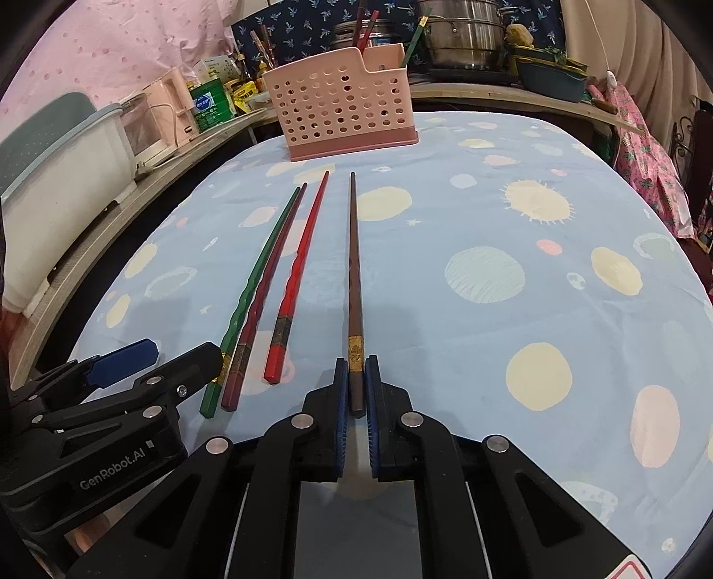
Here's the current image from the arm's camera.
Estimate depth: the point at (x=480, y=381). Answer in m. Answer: From the viewpoint of this photo, the point at (x=480, y=381) is 0.112 m away.
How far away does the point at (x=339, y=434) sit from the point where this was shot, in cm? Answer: Seen from the camera, the point at (x=339, y=434) lies at a depth of 7.1 cm.
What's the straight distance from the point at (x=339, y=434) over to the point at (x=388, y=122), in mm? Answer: A straight line from the point at (x=339, y=434) to the point at (x=388, y=122) would be 353 mm long.
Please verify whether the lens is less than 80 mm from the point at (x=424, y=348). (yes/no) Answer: No.
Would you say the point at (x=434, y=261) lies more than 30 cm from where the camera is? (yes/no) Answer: No.
